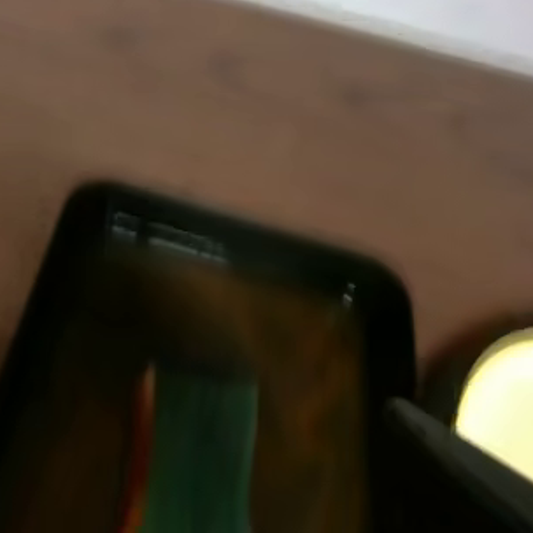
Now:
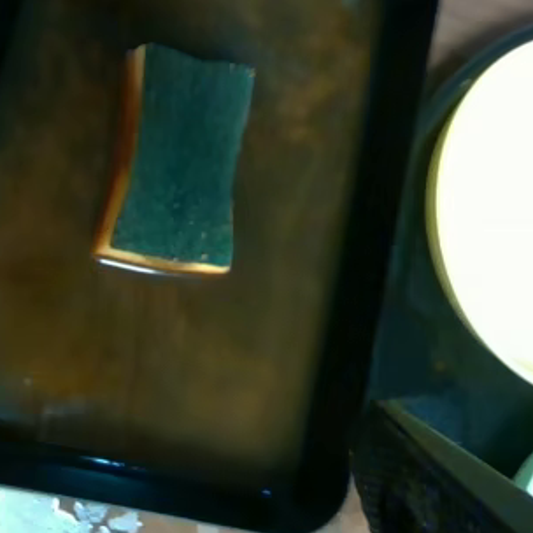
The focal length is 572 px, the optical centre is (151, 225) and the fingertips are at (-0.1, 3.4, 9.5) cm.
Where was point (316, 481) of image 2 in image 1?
out of view
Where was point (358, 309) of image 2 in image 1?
out of view
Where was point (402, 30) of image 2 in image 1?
[383, 342]
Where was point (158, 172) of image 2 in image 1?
[173, 496]
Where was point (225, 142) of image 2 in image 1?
[236, 462]
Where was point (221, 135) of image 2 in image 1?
[232, 455]
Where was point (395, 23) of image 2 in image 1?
[375, 336]
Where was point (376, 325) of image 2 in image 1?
out of view
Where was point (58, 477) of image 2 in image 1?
out of view
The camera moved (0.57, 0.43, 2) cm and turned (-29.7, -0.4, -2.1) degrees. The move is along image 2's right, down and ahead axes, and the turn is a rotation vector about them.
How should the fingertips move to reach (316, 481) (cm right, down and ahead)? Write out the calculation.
In image 1: out of view, so can't triangulate
Depth by eye: about 24.2 cm
Right of the camera = (x - centre x) * depth / focal length = (316 - 151) * 24.2 / 572 = 7.0 cm
Down from the camera = (y - centre y) * depth / focal length = (481 - 225) * 24.2 / 572 = 10.8 cm
From the fingertips = (right, down, depth) - fingertips = (7.0, 10.8, 24.2) - (-0.1, 3.4, 9.5) = (7.1, 7.4, 14.7) cm
Between the fingers? no
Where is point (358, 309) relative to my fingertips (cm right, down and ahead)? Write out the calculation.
In image 1: out of view, so can't triangulate
Depth by eye: about 24.9 cm
Right of the camera = (x - centre x) * depth / focal length = (358 - 151) * 24.9 / 572 = 9.0 cm
Down from the camera = (y - centre y) * depth / focal length = (309 - 225) * 24.9 / 572 = 3.7 cm
From the fingertips = (right, down, depth) - fingertips = (9.0, 3.7, 24.9) - (-0.1, 3.4, 9.5) = (9.1, 0.3, 15.4) cm
Between the fingers? no
